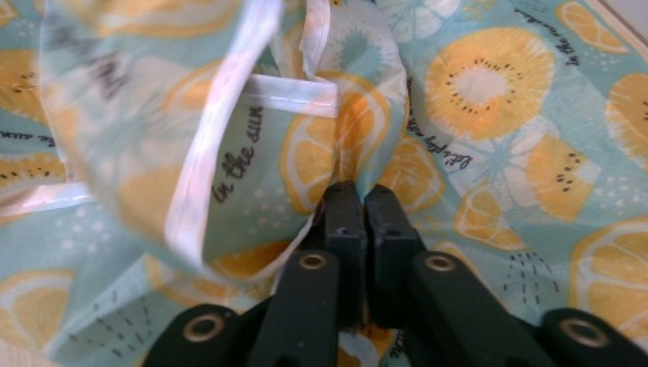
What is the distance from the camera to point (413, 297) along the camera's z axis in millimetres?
66

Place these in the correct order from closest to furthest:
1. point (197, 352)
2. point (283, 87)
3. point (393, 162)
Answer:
1. point (197, 352)
2. point (283, 87)
3. point (393, 162)

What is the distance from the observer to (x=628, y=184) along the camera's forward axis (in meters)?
0.11

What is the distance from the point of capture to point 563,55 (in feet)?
0.42

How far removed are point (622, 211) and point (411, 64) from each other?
97 millimetres

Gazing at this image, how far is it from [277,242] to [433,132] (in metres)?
0.09

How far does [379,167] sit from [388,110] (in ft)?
0.06

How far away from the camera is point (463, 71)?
14.3 centimetres

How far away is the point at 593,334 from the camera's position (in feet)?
0.17

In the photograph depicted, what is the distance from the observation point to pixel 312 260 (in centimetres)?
7.1

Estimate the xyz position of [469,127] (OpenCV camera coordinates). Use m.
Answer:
(0.061, -0.023, 0.137)

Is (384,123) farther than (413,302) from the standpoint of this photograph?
Yes

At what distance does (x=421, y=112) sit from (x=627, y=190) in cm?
7.6

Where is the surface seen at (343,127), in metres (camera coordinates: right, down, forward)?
(0.007, -0.018, 0.111)

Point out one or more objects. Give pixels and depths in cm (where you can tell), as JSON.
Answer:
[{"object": "white strap", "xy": [230, 98]}, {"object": "cloth", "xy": [489, 92], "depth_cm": 13.6}]

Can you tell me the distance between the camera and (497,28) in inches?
5.50

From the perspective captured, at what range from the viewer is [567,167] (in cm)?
11.6

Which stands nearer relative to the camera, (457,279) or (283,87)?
(457,279)
